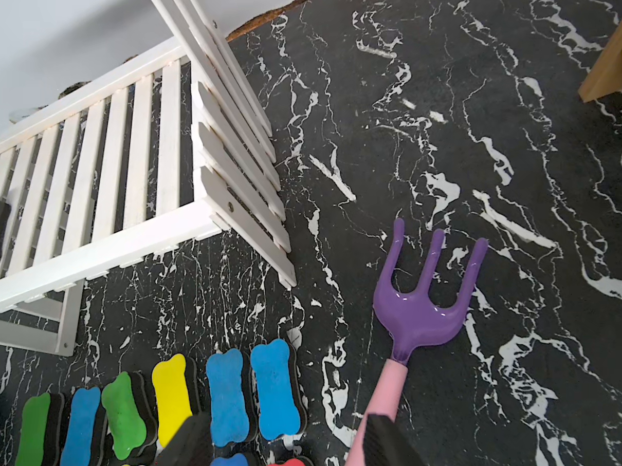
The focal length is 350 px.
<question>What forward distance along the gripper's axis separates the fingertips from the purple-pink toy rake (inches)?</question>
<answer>~6.1 inches</answer>
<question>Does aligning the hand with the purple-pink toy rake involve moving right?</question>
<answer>Yes</answer>
